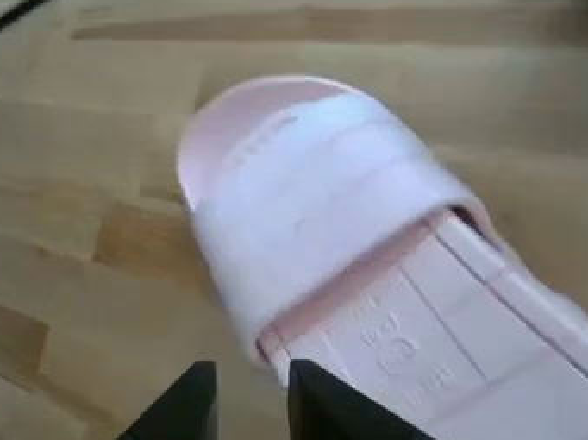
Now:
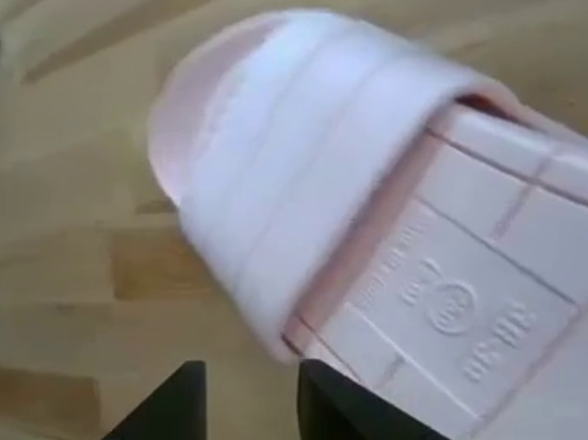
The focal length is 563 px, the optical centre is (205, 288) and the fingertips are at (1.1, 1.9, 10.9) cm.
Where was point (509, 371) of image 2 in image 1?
[424, 413]
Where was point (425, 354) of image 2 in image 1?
[365, 383]
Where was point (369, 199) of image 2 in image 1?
[363, 257]
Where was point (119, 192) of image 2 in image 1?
[131, 170]
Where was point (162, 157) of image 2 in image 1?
[189, 158]
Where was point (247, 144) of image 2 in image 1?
[280, 178]
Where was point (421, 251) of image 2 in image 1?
[389, 307]
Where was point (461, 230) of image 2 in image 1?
[423, 301]
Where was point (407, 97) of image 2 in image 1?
[415, 193]
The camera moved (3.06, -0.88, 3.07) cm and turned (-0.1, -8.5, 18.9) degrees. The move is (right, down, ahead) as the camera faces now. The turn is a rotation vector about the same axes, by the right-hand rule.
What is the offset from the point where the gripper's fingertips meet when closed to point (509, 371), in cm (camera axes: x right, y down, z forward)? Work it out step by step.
Match in image 1: (424, 413)
Lens distortion: small
With the camera's turn undone = (424, 413) rotated by (0.1, 8.5, -18.9) degrees = (557, 324)
Parallax in x = 557 - 509 = 48 px
Pixels from centre = 557 - 205 = 352 px
Depth = (focal length * move right - pixels from centre * move ahead) / parallax = (563 * 3.06 - 352 * 3.07) / 48 = (1722.78 - 1080.64) / 48 = 642.14 / 48 = 13.4 cm
Right of the camera = (x - centre x) * depth / focal length = (509 - 205) * 13.4 / 563 = 7.2 cm
Down from the camera = (y - centre y) * depth / focal length = (371 - 288) * 13.4 / 563 = 2.0 cm
From the fingertips = (right, down, depth) - fingertips = (7.2, 2.0, 13.4) - (1.1, 1.9, 10.9) = (6.1, 0.1, 2.5) cm
Between the fingers? no
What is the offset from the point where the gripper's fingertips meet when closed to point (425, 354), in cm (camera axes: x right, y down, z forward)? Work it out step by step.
Match in image 1: (365, 383)
Lens distortion: small
With the camera's turn undone = (365, 383) rotated by (0.1, 8.5, -18.9) degrees = (482, 313)
Parallax in x = 482 - 425 = 57 px
Pixels from centre = 482 - 205 = 277 px
Depth = (focal length * move right - pixels from centre * move ahead) / parallax = (563 * 3.06 - 277 * 3.07) / 57 = (1722.78 - 850.39) / 57 = 872.39 / 57 = 15.3 cm
Right of the camera = (x - centre x) * depth / focal length = (425 - 205) * 15.3 / 563 = 6.0 cm
Down from the camera = (y - centre y) * depth / focal length = (354 - 288) * 15.3 / 563 = 1.8 cm
From the fingertips = (right, down, depth) - fingertips = (6.0, 1.8, 15.3) - (1.1, 1.9, 10.9) = (4.9, -0.1, 4.4) cm
Between the fingers? no
